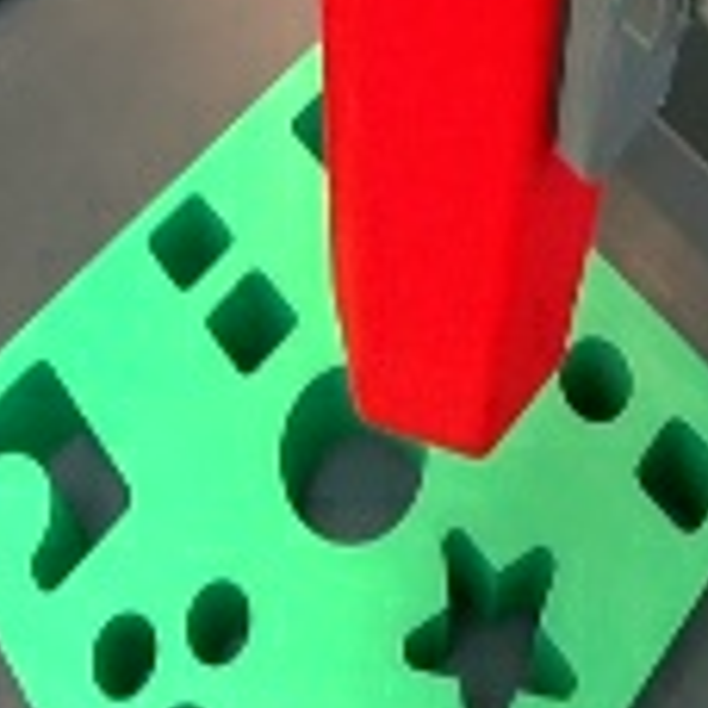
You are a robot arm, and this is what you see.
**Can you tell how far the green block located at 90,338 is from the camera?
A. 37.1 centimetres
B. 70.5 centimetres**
A.

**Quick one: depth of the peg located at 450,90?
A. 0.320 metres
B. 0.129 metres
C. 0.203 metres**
B.

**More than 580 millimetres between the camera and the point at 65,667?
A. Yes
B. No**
B.

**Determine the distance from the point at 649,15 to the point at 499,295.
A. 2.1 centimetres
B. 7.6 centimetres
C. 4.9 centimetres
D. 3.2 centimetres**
C.

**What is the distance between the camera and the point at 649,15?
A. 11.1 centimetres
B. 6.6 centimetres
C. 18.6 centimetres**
A.

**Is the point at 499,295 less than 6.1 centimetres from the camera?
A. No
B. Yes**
A.

